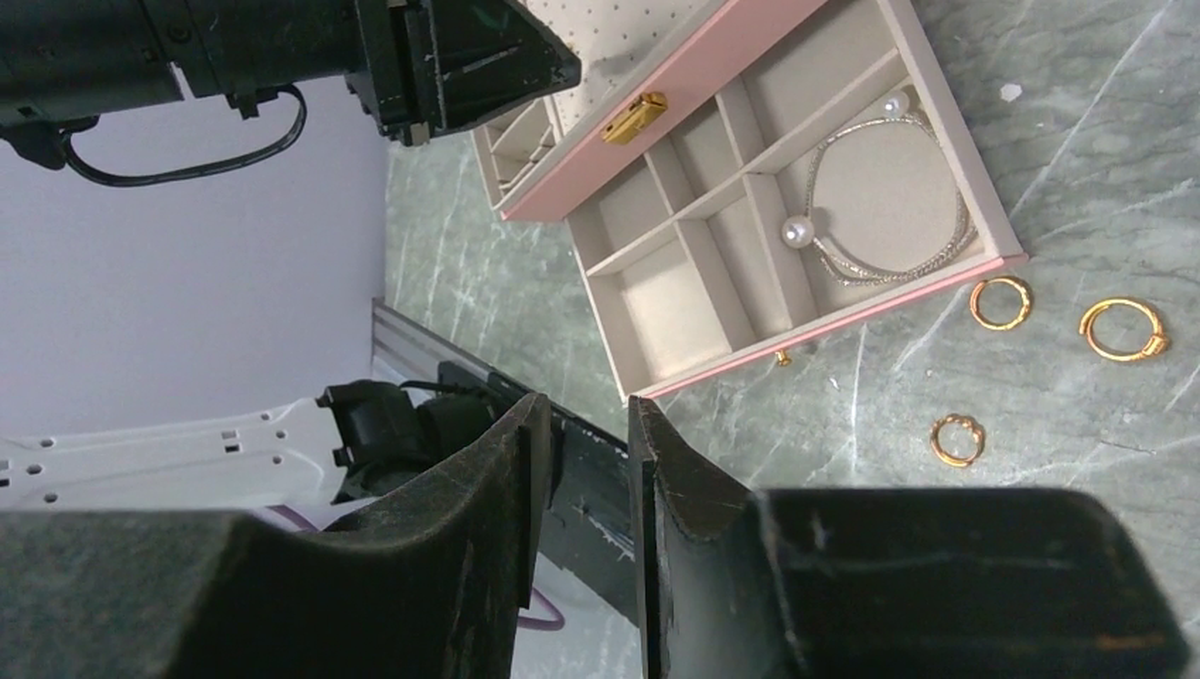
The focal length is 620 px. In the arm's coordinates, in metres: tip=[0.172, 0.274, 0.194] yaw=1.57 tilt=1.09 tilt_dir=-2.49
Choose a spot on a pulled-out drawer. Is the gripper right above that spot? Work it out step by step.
Pulled-out drawer: at (848, 316)
Where the gripper would land: (920, 355)
Offset right in the picture ≈ -0.017 m
Offset up in the picture ≈ 0.018 m
Picture right, in the arm's axes = (cos(yaw), sin(yaw)) = (cos(1.57), sin(1.57)) = (0.001, 1.000)
Picture up, in the arm's axes = (-sin(yaw), cos(yaw)) = (-1.000, 0.001)
Move = offset right × picture right + offset up × picture up = -0.017 × (0.001, 1.000) + 0.018 × (-1.000, 0.001) = (-0.018, -0.017) m
Target = tip + move = (0.172, 0.274) + (-0.018, -0.017) = (0.154, 0.257) m
Length of the move = √((-0.018)² + (-0.017)²) = 0.025 m
Lined up (within 0.02 m)? 0.025 ≥ 0.02, so no
